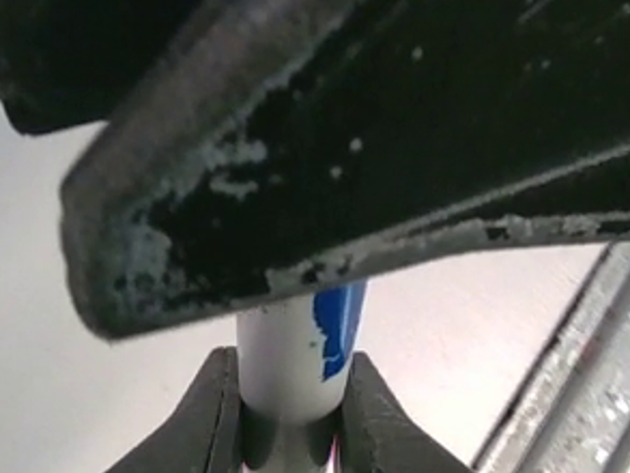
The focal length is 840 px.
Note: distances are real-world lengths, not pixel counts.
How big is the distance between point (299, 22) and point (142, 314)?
0.022 meters

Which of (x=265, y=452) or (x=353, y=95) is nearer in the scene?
(x=353, y=95)

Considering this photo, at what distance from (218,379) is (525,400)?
212 mm

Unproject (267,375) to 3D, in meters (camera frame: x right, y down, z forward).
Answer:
(-0.007, 0.020, 0.121)

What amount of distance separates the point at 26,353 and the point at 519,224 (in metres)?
0.225

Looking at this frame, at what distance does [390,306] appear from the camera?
11.99 inches

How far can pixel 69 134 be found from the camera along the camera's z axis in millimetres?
287

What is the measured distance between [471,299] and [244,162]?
271 mm

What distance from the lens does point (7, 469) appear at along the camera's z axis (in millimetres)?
248

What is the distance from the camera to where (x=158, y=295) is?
57mm

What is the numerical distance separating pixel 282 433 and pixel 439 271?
0.196 meters

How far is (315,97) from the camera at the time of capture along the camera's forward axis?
5.3 cm

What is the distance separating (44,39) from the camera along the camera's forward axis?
0.067m

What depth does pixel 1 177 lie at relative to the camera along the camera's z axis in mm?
275

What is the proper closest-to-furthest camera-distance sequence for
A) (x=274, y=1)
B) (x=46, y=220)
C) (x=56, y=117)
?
(x=274, y=1) < (x=56, y=117) < (x=46, y=220)

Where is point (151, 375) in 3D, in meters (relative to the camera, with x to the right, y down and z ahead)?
(-0.053, 0.045, 0.270)

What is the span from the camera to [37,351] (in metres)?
0.262

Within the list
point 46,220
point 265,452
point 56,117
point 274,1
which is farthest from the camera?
point 46,220

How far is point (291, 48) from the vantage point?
0.166ft

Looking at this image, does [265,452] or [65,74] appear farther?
[265,452]

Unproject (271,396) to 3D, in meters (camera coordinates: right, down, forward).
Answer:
(-0.006, 0.024, 0.123)

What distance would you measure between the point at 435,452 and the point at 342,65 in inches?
2.27
